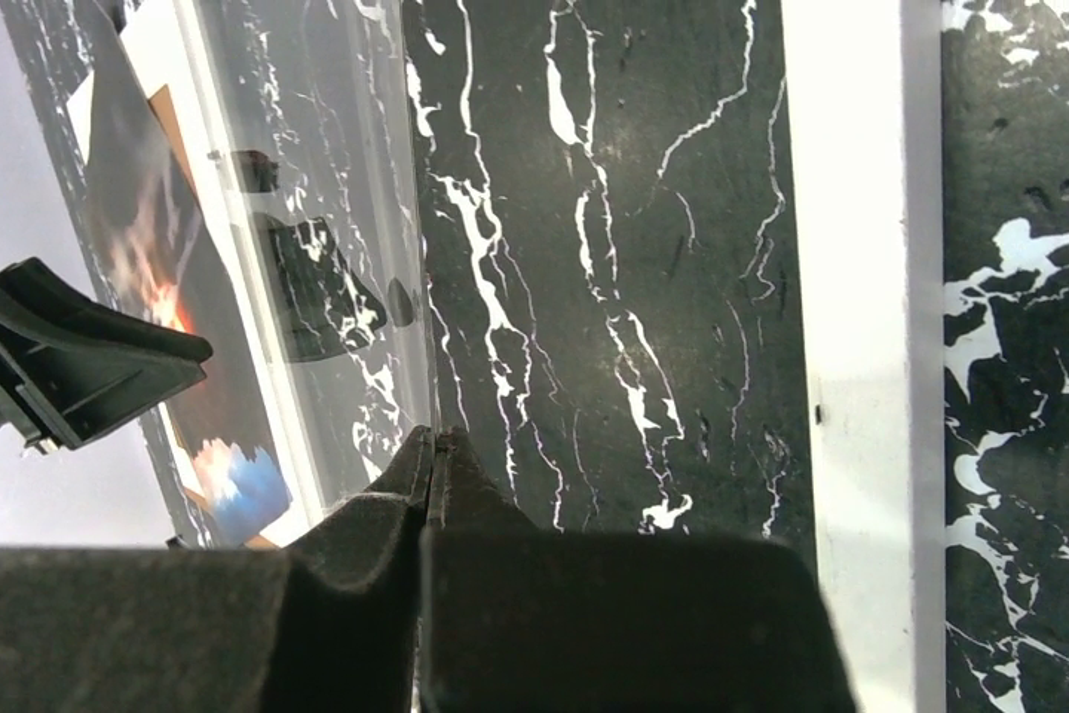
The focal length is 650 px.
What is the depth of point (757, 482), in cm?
19.0
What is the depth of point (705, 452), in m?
0.201
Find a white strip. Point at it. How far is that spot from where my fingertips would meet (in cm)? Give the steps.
Where the fingertips would meet: pixel (436, 439), depth ≈ 14.9 cm
White strip: pixel (864, 100), depth ≈ 12.1 cm
Ahead = object depth - fingertip depth = 12.1 - 14.9 = -2.8 cm
Right of the fingertips ≈ 8.3 cm
Down from the fingertips ≈ -6.8 cm
Total distance = √(ahead² + right² + down²) = √((-2.8)² + 8.3² + (-6.8)²) = 11.1 cm
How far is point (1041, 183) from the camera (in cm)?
12.5
